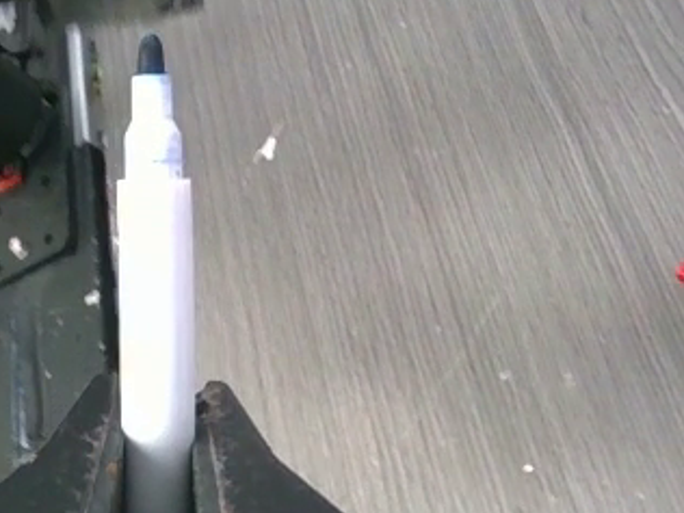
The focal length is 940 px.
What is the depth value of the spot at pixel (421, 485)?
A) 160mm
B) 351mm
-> B) 351mm
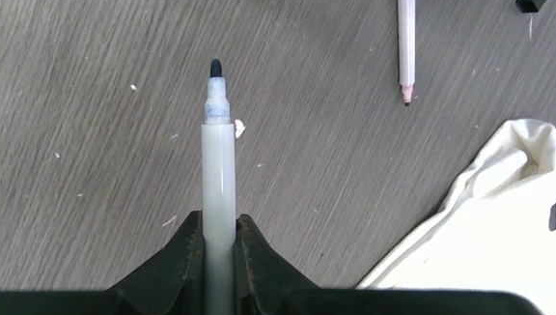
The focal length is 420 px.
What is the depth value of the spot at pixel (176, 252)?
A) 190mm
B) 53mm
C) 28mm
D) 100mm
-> D) 100mm
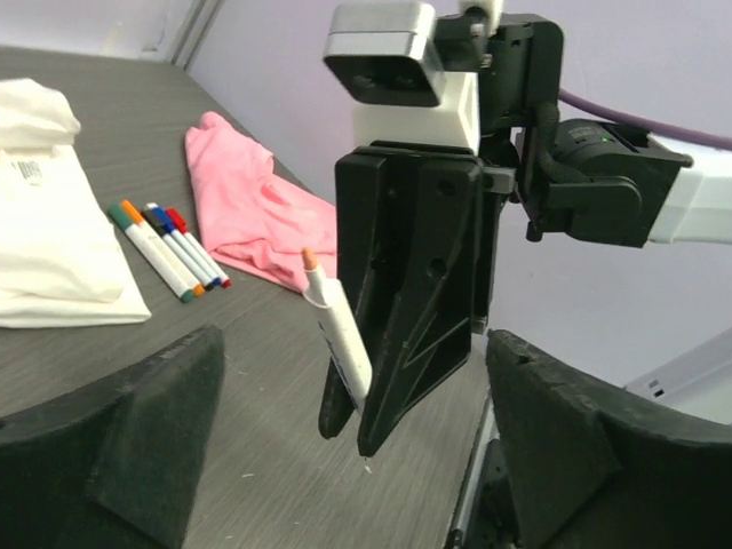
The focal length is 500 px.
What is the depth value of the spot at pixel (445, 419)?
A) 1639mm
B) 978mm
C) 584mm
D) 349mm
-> C) 584mm
